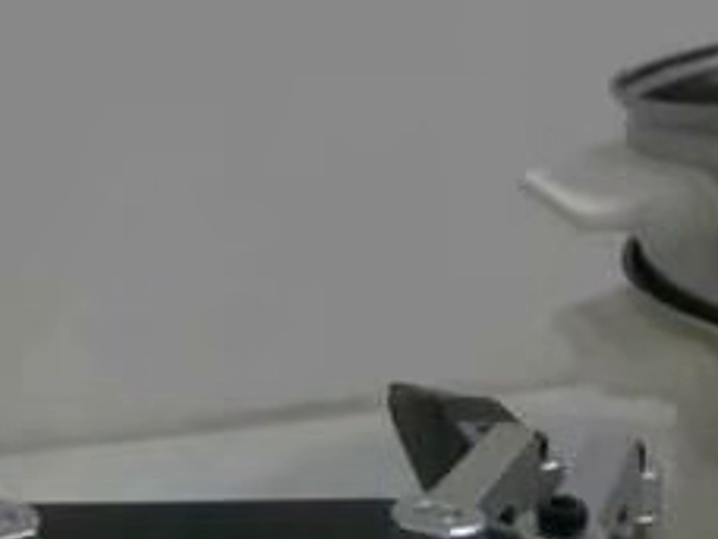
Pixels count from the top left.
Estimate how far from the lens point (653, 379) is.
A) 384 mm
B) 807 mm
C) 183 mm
A) 384 mm
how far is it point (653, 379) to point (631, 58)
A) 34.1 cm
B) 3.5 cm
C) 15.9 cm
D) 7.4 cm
A) 34.1 cm
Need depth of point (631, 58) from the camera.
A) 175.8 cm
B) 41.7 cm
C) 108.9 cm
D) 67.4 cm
D) 67.4 cm
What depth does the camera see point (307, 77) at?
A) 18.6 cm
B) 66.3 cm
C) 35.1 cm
B) 66.3 cm
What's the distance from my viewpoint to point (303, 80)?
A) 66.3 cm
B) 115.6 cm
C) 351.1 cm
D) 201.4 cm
A) 66.3 cm
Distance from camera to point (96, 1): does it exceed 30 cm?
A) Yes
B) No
A) Yes
